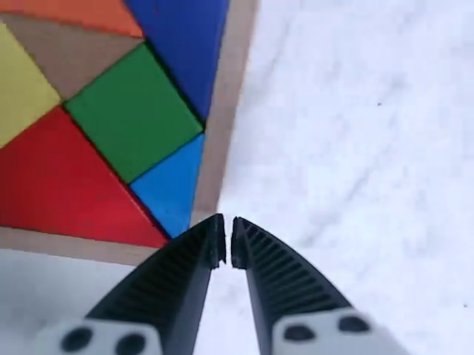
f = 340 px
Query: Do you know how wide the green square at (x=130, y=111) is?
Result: 0.037 m
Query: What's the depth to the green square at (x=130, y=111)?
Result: 0.123 m
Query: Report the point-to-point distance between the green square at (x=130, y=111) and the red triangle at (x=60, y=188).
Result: 0.043 m
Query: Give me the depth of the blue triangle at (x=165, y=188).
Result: 0.132 m
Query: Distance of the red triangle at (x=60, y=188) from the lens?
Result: 0.133 m
